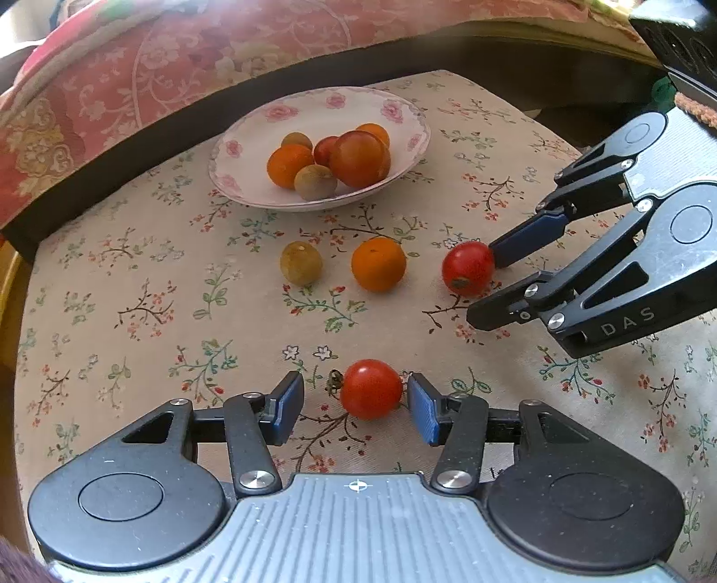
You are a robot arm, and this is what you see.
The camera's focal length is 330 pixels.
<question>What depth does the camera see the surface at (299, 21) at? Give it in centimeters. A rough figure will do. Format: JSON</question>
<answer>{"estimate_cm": 26}</answer>
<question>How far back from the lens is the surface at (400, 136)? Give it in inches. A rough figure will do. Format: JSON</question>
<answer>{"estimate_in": 10}</answer>
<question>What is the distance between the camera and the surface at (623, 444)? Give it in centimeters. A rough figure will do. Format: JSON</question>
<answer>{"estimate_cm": 13}</answer>
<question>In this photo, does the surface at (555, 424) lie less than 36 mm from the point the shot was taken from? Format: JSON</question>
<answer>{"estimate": false}</answer>
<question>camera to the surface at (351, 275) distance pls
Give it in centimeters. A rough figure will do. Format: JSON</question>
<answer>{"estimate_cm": 21}</answer>
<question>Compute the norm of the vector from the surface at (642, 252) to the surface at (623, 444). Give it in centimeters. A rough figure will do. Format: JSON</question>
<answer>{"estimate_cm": 12}</answer>
